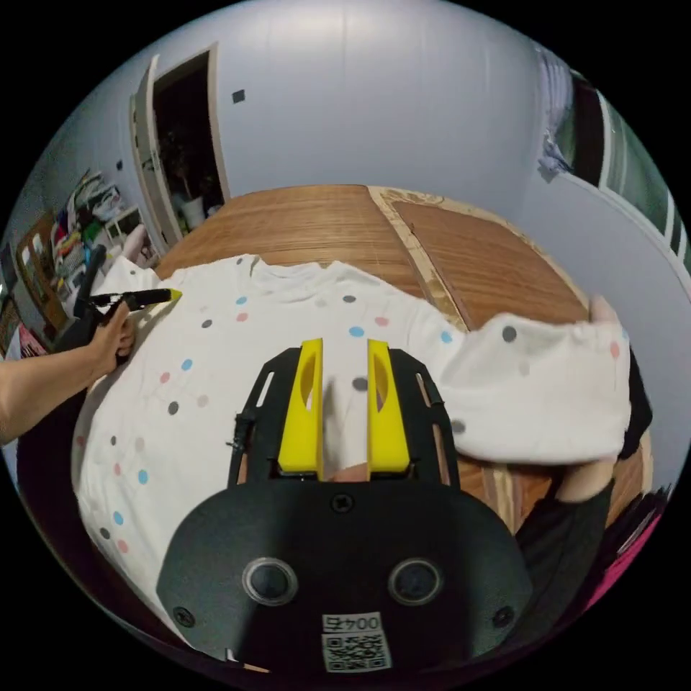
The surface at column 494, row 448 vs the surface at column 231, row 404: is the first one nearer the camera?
Yes

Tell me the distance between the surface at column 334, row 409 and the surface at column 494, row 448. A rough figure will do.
7 inches

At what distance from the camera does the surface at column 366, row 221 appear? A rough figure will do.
22 inches

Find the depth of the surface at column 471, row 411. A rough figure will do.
8 inches

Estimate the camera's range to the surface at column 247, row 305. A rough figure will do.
13 inches

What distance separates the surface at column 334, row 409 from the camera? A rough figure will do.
9 inches

